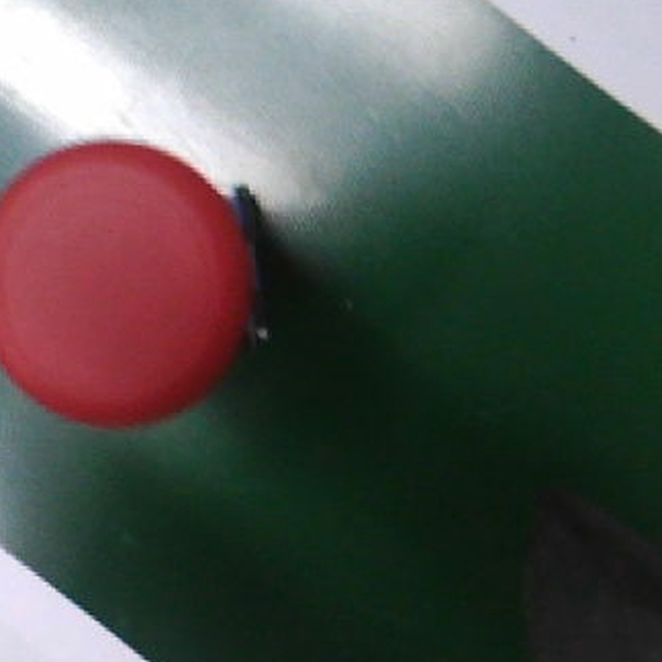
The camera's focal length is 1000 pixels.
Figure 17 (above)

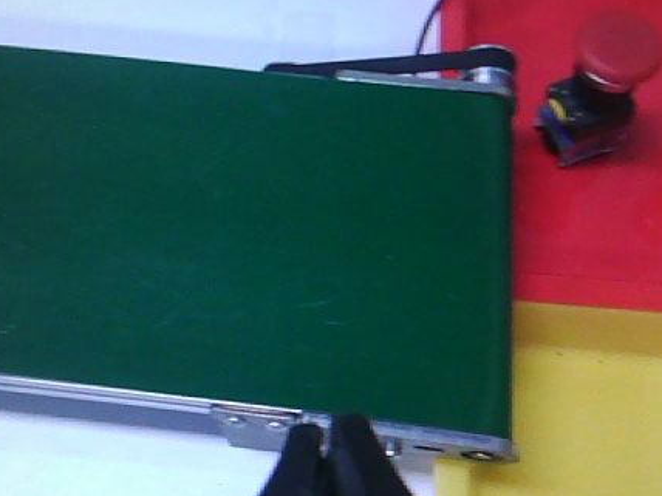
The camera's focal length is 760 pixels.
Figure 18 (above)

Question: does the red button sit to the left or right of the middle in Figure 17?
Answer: left

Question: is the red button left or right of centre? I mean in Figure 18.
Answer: right

